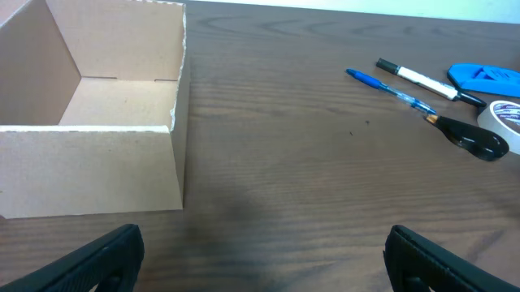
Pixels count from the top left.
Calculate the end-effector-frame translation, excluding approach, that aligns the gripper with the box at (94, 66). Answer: 7.8 inches to the left, then 0.8 inches up
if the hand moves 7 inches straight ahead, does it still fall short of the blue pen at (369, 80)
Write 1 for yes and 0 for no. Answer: 1
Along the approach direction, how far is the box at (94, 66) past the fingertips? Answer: ~9.8 inches
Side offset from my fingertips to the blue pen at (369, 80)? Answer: 6.5 inches to the right
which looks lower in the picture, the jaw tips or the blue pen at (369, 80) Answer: the jaw tips
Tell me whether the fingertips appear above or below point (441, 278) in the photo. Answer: above
